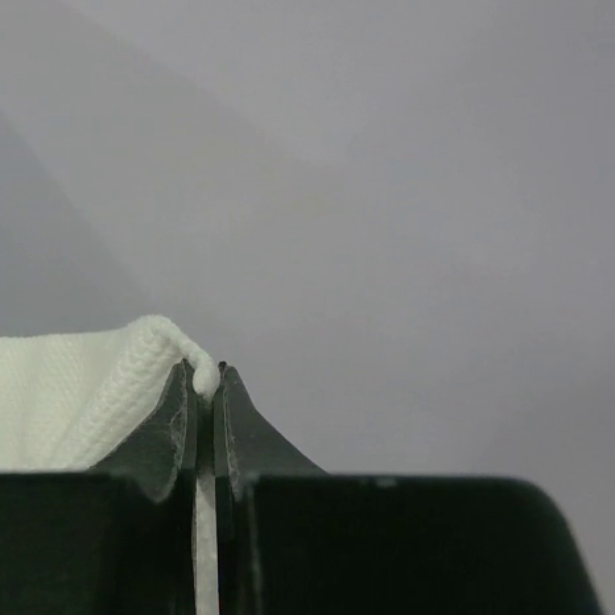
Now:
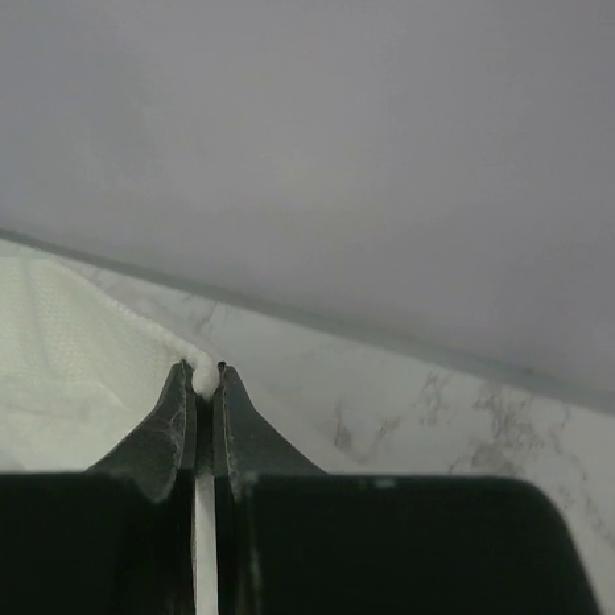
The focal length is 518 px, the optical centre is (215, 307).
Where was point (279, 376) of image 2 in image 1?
out of view
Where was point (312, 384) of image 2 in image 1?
out of view
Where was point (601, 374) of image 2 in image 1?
out of view
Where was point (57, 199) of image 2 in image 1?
hidden
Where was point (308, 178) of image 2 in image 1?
hidden
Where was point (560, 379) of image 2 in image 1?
out of view
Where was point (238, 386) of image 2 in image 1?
on the gripper
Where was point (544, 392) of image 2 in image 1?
out of view
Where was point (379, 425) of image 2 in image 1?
out of view
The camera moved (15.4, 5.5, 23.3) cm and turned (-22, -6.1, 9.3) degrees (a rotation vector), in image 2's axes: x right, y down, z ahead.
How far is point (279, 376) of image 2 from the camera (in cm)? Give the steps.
Match in image 1: out of view, so can't triangulate
Depth ≈ 42.9 cm
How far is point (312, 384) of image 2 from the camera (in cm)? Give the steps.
Match in image 1: out of view, so can't triangulate
Depth ≈ 41.4 cm
